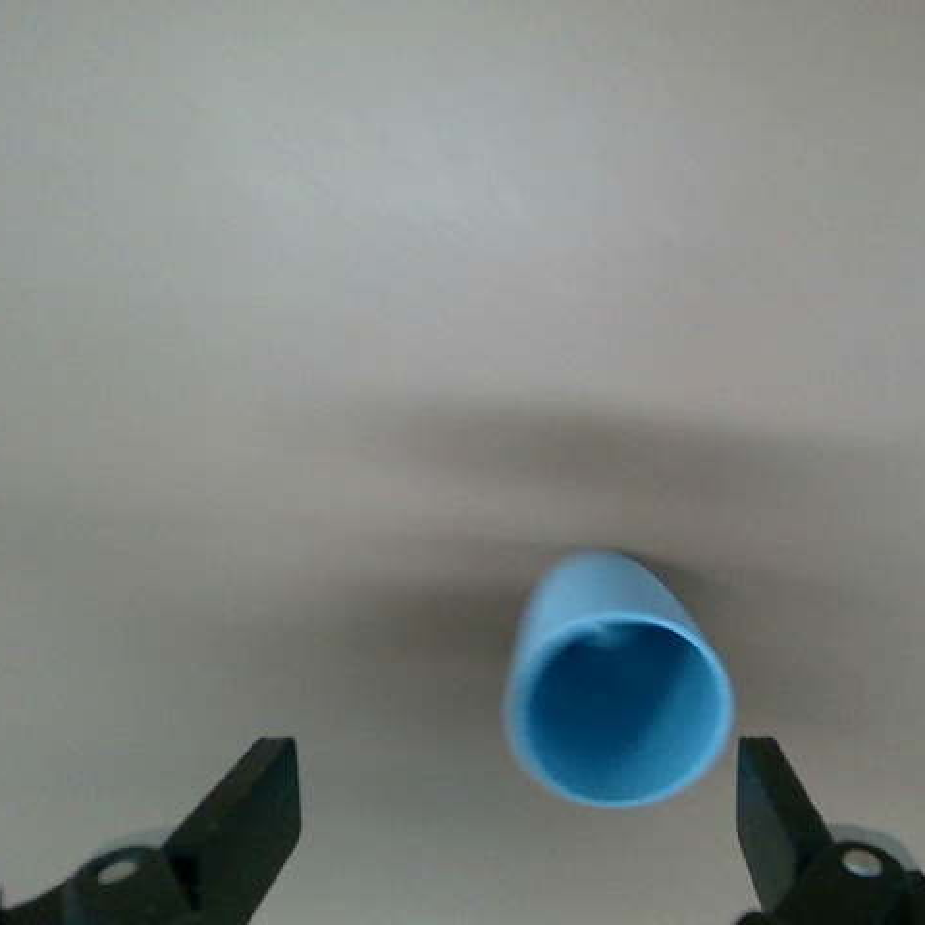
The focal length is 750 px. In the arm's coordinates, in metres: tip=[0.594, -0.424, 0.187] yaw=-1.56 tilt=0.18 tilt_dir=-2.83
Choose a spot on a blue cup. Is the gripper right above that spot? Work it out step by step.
Blue cup: at (634, 742)
Spot straight below the gripper: (522, 503)
Offset right in the picture ≈ 0.043 m
Offset up in the picture ≈ -0.082 m
Picture right, in the arm's axes = (cos(yaw), sin(yaw)) = (cos(-1.56), sin(-1.56)) = (0.011, -1.000)
Picture up, in the arm's axes = (-sin(yaw), cos(yaw)) = (1.000, 0.011)
Move = offset right × picture right + offset up × picture up = 0.043 × (0.011, -1.000) + (-0.082) × (1.000, 0.011) = (-0.082, -0.044) m
Goal = tip + move = (0.594, -0.424) + (-0.082, -0.044) = (0.512, -0.468) m
Length of the move = √((-0.082)² + (-0.044)²) = 0.093 m
Lined up (within 0.02 m)? 0.093 ≥ 0.02, so no
